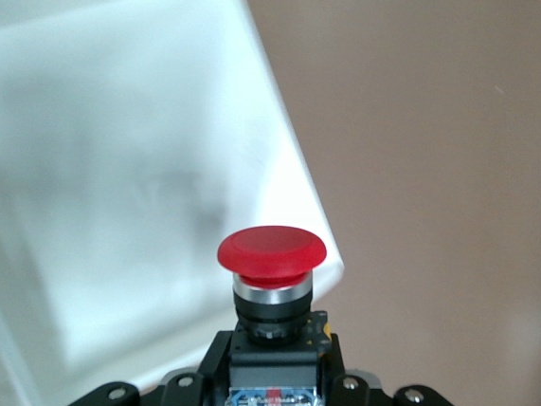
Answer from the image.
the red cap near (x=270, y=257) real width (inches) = 1.5
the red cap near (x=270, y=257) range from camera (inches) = 5.1
